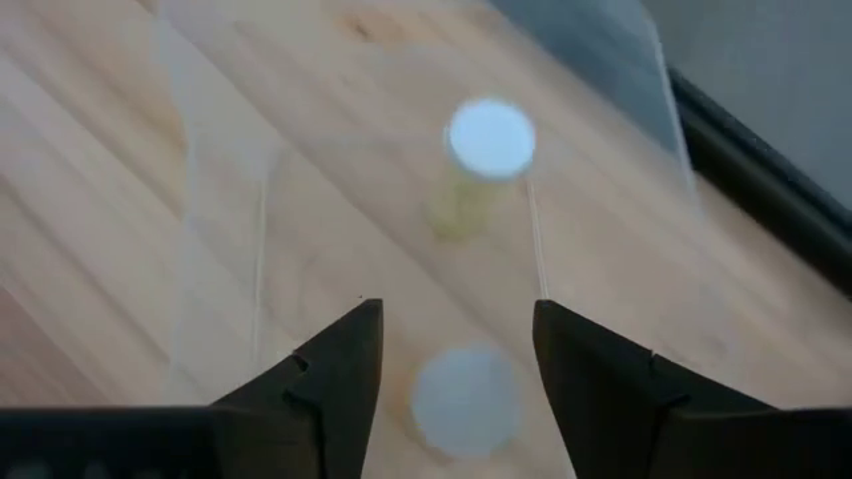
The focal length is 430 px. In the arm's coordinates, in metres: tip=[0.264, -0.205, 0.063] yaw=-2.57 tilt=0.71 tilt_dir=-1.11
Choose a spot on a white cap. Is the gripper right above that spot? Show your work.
White cap: pixel (489, 133)
Going straight down, the gripper lands at: (433, 344)
Gap right in the picture ≈ 0.008 m
Gap up in the picture ≈ 0.053 m
Picture right, in the arm's axes = (cos(yaw), sin(yaw)) = (cos(-2.57), sin(-2.57)) = (-0.841, -0.541)
Picture up, in the arm's axes = (-sin(yaw), cos(yaw)) = (0.541, -0.841)
Move = gap right × picture right + gap up × picture up = 0.008 × (-0.841, -0.541) + 0.053 × (0.541, -0.841) = (0.022, -0.049) m
Goal = tip + move = (0.264, -0.205) + (0.022, -0.049) = (0.286, -0.254) m
Distance to move = √(0.022² + (-0.049)²) = 0.054 m
Lined up (within 0.02 m)? 0.054 ≥ 0.02, so no
